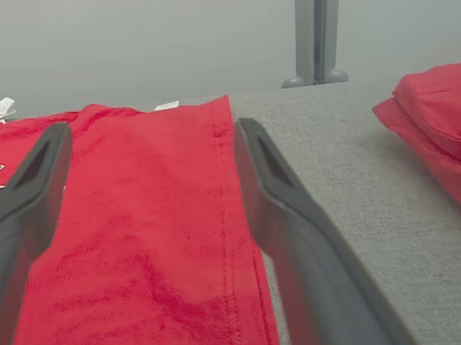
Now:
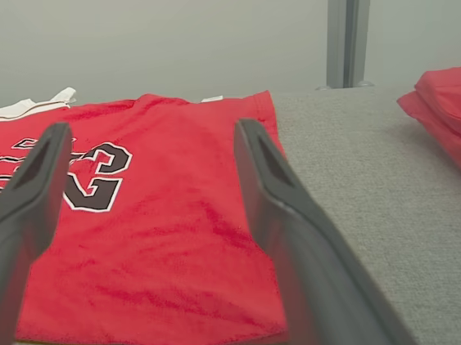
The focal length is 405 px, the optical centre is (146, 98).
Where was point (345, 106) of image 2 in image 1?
[315, 111]
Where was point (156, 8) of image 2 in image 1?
[109, 0]
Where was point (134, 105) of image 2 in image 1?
[77, 119]
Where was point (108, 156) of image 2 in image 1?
hidden
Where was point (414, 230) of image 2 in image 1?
[398, 285]
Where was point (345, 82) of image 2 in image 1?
[316, 72]
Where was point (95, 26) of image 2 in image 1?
[43, 22]
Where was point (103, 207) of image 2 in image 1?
hidden
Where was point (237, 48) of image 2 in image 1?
[200, 40]
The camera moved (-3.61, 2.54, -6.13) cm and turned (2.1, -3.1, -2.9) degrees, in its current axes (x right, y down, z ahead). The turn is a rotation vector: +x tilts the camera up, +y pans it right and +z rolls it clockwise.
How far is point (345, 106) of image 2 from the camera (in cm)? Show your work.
In image 1: (315, 111)
Lens distortion: small
Corrected for the turn = (315, 111) rotated by (-2.1, 3.1, 2.9) degrees = (340, 136)
Parallax in y = 136 − 106 = 30 px
Pixels from centre = 136 − 98 = 38 px
Depth = (focal length × move down − pixels from centre × move ahead) ÷ parallax = (405 × 2.54 − 38 × (-6.13)) ÷ 30 = (1028.7 − (-232.94)) ÷ 30 = 1261.64 ÷ 30 = 42.1 cm
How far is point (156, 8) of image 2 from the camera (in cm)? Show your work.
In image 1: (109, 0)
Lens distortion: small
Corrected for the turn = (109, 0) rotated by (-2.1, 3.1, 2.9) degrees = (136, 15)
Parallax in x = 136 − 156 = -20 px
Pixels from centre = 136 − 146 = -10 px
Depth = (focal length × move right − pixels from centre × move ahead) ÷ parallax = (405 × (-3.61) − (-10) × (-6.13)) ÷ (-20) = (-1462.05 − 61.3) ÷ (-20) = -1523.35 ÷ (-20) = 76.2 cm
